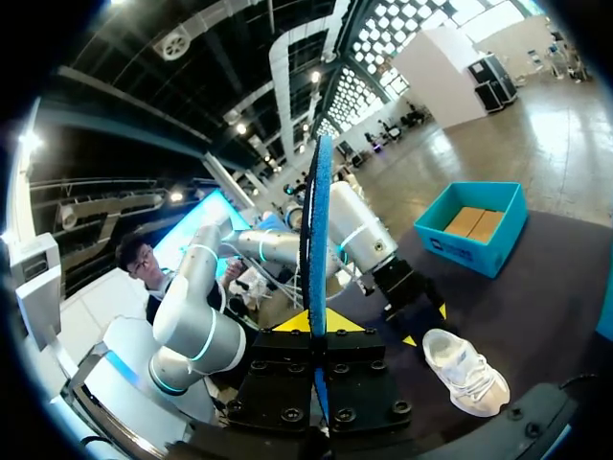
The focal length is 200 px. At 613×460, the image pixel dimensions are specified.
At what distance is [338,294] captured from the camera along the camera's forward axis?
1.01m

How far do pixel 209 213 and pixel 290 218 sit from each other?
1.76m

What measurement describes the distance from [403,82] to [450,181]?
5668mm

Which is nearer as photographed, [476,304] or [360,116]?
[476,304]

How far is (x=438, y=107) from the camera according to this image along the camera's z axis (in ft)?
14.26

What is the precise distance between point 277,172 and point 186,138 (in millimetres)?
3879

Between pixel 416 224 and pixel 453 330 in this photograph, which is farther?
pixel 416 224

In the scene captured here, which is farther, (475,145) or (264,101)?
(264,101)

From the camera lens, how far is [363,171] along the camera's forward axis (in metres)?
7.02

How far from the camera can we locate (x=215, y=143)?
5726 mm

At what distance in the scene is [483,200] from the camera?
0.61m

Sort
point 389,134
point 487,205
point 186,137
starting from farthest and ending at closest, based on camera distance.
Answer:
point 389,134 > point 186,137 > point 487,205

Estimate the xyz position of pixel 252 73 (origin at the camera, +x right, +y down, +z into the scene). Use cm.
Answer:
(-189.2, -453.4, 404.0)

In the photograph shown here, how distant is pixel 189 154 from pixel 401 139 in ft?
24.45

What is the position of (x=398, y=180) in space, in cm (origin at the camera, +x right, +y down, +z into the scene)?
(182.7, -127.7, 431.3)

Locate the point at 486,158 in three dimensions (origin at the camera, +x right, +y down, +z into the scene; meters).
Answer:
(2.617, -1.216, 2.201)

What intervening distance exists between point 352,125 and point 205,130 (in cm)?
562.1

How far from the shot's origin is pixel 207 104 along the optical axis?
13.438 ft

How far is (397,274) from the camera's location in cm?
35.9

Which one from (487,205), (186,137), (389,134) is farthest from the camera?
(389,134)

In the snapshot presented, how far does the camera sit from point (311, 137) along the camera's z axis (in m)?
7.56

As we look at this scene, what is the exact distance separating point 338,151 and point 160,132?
6533 mm

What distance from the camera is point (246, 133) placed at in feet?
21.47
